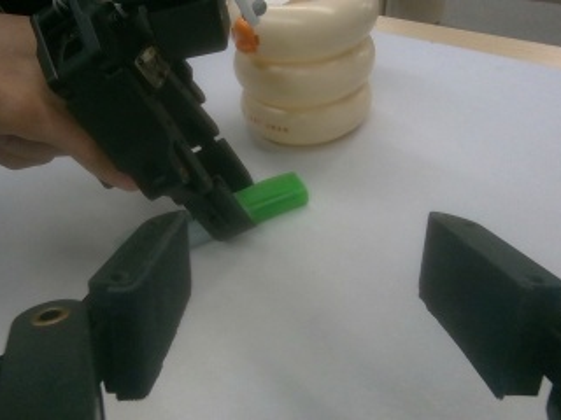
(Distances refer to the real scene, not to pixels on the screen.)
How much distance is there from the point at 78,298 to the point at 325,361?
14.0 cm

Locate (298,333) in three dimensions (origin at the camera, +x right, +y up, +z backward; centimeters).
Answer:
(0.9, -6.0, -18.6)

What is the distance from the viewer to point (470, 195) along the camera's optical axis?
0.787 feet

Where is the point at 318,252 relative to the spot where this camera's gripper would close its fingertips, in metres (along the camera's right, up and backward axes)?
(0.015, -0.018, -0.106)

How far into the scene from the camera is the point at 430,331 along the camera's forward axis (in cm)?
18.1

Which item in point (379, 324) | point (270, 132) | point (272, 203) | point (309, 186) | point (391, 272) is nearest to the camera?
point (379, 324)

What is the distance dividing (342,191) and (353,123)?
0.201 ft

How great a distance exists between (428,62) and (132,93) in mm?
314

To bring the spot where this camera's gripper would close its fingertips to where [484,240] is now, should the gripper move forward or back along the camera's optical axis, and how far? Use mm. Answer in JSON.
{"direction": "back", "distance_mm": 30}

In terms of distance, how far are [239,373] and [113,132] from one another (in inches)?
4.71

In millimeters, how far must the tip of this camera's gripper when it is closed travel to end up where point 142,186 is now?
86

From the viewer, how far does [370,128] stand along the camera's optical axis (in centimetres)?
29.9

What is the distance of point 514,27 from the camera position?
1861 mm

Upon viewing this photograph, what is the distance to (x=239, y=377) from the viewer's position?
173mm

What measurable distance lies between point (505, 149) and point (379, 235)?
4.85 inches

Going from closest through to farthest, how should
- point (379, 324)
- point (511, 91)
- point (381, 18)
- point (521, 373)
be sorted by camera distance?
point (521, 373) → point (379, 324) → point (511, 91) → point (381, 18)

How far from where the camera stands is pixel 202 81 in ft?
1.244

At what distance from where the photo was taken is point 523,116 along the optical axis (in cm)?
29.4

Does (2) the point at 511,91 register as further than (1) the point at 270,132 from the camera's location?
Yes

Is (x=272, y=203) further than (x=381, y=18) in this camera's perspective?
No

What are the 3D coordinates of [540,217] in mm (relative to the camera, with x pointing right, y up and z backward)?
(150, -5, -223)

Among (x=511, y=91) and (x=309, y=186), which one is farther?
(x=511, y=91)

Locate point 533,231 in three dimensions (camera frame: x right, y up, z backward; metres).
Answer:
(0.142, -0.012, -0.217)

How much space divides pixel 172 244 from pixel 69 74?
0.095m

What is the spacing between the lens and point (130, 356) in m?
0.069

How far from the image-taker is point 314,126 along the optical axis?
272 mm

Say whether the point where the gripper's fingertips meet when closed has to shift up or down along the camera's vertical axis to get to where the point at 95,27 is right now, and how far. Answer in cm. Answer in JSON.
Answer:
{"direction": "up", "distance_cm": 7.4}
